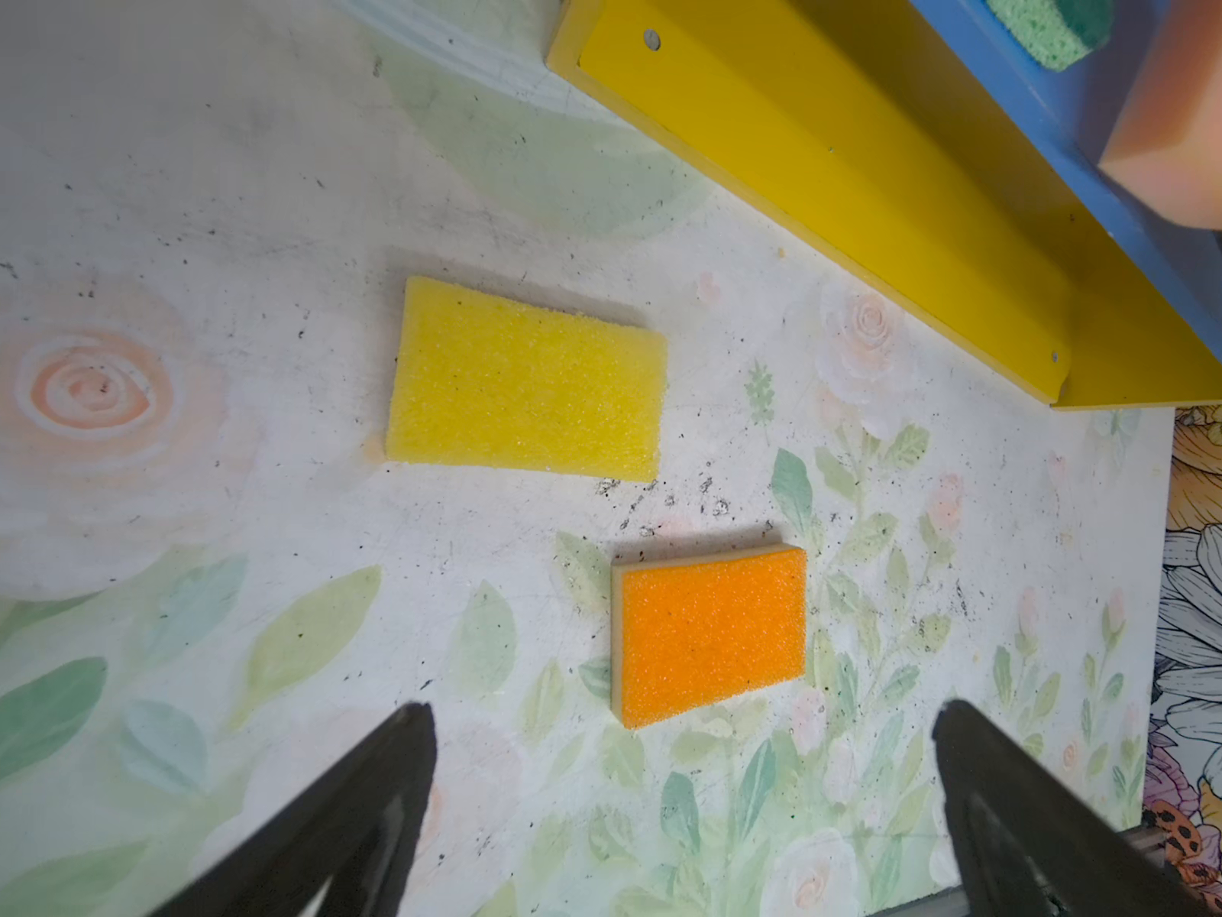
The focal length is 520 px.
Q: In a camera frame with z pointing forward, is the z-offset from the dark green sponge seen at <1055, 33> to the orange sponge seen at <709, 616> positive or negative?
A: positive
Q: Consider two statements: the yellow sponge seen at <525, 387> is to the right of the orange sponge seen at <709, 616>, and the yellow sponge seen at <525, 387> is to the left of the orange sponge seen at <709, 616>. Which statement holds, the second claim or the first claim?
A: the second claim
Q: Judging sizes from this photo as if everything were the same distance away, would you underestimate or overestimate the size of the dark green sponge seen at <1055, 33> relative to the orange sponge seen at <709, 616>?
A: overestimate
Q: Which side of the dark green sponge seen at <1055, 33> needs a block so the orange sponge seen at <709, 616> can't slide sideways into it, left or right, from the camera's view?
A: left
Q: Printing this photo line by line beginning at the top, would the yellow sponge seen at <525, 387> start printing later than the dark green sponge seen at <1055, 33>?
A: yes
Q: From the camera's view, can you rule out the yellow sponge seen at <525, 387> being to the left of the dark green sponge seen at <1055, 33>?
A: no
